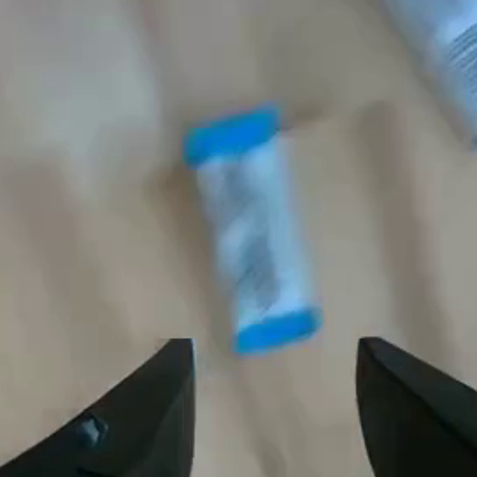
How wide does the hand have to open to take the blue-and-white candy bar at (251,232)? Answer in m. 0.034 m or so.
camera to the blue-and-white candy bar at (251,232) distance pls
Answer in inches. Looks like 8.7 in.
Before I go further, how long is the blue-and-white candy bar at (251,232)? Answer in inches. Looks like 3.7 in.
